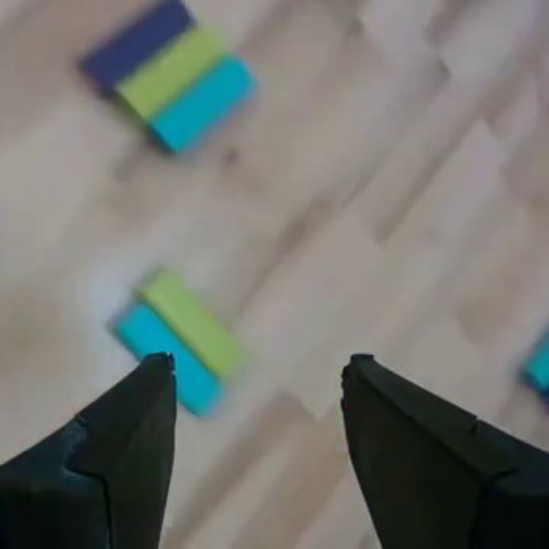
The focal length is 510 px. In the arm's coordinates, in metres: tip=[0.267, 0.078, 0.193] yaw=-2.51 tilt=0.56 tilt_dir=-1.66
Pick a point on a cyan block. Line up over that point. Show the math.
Cyan block: at (149, 338)
Spot straight below the gripper: (101, 339)
Error right in the picture ≈ 0.026 m
Error up in the picture ≈ 0.001 m
Picture right, in the arm's axes = (cos(yaw), sin(yaw)) = (cos(-2.51), sin(-2.51)) = (-0.807, -0.590)
Picture up, in the arm's axes = (-sin(yaw), cos(yaw)) = (0.590, -0.807)
Move = error right * picture right + error up * picture up = 0.026 * (-0.807, -0.590) + 0.001 * (0.590, -0.807) = (-0.020, -0.016) m
New position = tip + move = (0.267, 0.078) + (-0.020, -0.016) = (0.247, 0.062) m
Length of the move = sqrt((-0.020)^2 + (-0.016)^2) = 0.026 m
Lined up before the move (within 0.02 m)? 0.026 >= 0.02, so no
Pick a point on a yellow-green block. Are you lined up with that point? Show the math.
Yellow-green block: at (163, 77)
Spot straight below the gripper: (101, 339)
Error right in the picture ≈ 0.032 m
Error up in the picture ≈ 0.155 m
Picture right, in the arm's axes = (cos(yaw), sin(yaw)) = (cos(-2.51), sin(-2.51)) = (-0.807, -0.590)
Picture up, in the arm's axes = (-sin(yaw), cos(yaw)) = (0.590, -0.807)
Move = error right * picture right + error up * picture up = 0.032 * (-0.807, -0.590) + 0.155 * (0.590, -0.807) = (0.066, -0.144) m
New position = tip + move = (0.267, 0.078) + (0.066, -0.144) = (0.333, -0.066) m
Length of the move = sqrt(0.066^2 + (-0.144)^2) = 0.158 m
Lined up (within 0.02 m)? 0.158 >= 0.02, so no
